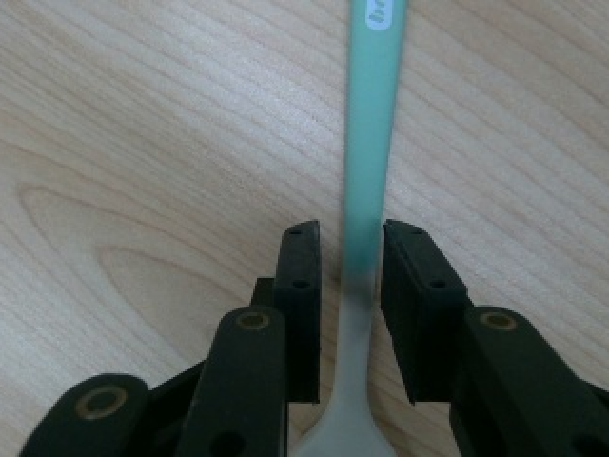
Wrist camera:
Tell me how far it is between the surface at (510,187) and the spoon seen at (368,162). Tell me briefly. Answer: Around 4.8 centimetres, point to point.
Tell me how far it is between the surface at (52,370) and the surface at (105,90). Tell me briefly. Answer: Around 8.3 centimetres, point to point.
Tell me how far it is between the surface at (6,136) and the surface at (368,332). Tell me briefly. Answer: Around 11.4 centimetres, point to point.
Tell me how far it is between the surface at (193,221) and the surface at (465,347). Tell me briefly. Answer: Around 8.1 centimetres, point to point.
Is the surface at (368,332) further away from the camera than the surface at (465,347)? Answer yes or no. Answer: Yes.
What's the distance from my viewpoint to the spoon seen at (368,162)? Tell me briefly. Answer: Depth: 9.8 centimetres.
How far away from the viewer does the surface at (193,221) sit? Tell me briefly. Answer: 11.9 centimetres.
